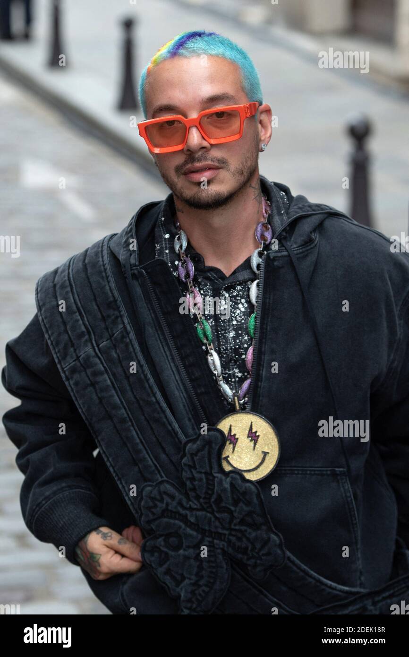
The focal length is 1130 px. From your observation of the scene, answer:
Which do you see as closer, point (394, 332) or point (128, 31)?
point (394, 332)

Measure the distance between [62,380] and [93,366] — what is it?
5.8 inches

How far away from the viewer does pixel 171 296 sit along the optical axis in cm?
268

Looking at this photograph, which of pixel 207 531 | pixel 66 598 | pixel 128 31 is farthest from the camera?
pixel 128 31

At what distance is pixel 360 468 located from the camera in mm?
2682

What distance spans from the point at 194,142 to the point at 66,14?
19760 mm

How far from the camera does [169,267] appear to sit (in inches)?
106

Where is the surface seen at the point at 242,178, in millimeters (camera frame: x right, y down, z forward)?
(87, -343, 2588)

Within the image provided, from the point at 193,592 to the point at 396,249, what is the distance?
0.96 meters

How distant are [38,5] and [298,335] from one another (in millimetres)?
21986

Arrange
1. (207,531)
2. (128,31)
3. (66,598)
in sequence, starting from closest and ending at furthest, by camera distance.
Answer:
(207,531) → (66,598) → (128,31)

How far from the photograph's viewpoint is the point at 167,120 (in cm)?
255

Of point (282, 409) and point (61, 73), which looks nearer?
point (282, 409)

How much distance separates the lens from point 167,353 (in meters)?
2.65

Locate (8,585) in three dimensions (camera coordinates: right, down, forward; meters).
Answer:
(-0.85, 1.12, 4.92)

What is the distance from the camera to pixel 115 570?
8.98ft

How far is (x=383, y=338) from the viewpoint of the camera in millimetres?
2633

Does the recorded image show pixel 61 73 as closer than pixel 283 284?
No

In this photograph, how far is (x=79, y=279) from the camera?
8.91 ft

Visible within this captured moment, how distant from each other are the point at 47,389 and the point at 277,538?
70cm

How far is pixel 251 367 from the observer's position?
2.67 meters

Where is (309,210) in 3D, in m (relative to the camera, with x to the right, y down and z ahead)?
(0.25, -0.28, 2.72)

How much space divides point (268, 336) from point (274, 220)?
0.31 meters
